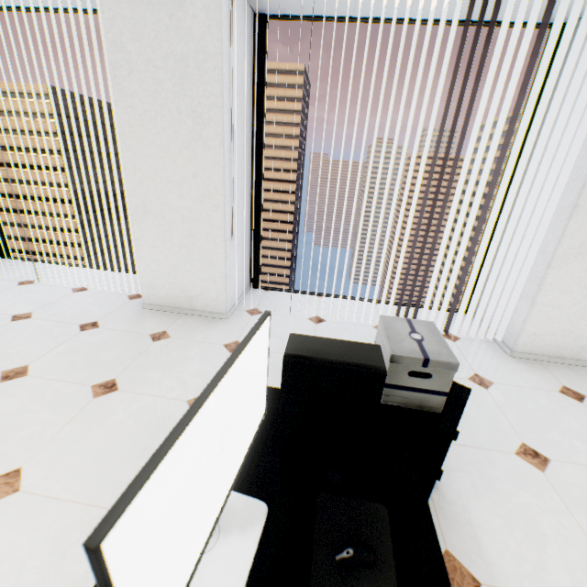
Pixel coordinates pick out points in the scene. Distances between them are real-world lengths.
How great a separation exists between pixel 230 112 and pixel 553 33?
3109 mm

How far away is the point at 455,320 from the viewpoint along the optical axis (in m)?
3.68

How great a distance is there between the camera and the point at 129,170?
280cm

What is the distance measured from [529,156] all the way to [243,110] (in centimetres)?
303

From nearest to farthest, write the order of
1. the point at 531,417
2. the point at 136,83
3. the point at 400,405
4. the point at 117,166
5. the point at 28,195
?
1. the point at 400,405
2. the point at 531,417
3. the point at 136,83
4. the point at 28,195
5. the point at 117,166

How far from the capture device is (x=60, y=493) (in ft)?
4.93

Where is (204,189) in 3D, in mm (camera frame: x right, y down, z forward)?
(-845, -984, 2773)

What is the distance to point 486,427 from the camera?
211 cm

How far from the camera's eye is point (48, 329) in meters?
2.84

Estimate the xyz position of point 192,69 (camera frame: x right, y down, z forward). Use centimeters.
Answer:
(-83, -184, 241)

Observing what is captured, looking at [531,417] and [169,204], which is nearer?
[531,417]

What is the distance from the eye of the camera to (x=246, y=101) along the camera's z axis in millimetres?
3066

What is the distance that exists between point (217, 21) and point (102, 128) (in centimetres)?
8283

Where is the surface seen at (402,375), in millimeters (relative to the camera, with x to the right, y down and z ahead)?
(471, 356, 1271)

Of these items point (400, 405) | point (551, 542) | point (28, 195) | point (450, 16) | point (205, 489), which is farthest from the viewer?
point (28, 195)

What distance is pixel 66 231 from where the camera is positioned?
2461 inches

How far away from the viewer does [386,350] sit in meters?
1.32

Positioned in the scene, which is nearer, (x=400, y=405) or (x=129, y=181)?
(x=400, y=405)

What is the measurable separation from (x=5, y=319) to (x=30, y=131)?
3018 inches

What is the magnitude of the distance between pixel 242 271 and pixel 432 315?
8.14 feet

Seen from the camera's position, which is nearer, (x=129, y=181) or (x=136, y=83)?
(x=136, y=83)

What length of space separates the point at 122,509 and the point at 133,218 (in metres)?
3.20

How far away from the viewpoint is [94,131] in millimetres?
62906
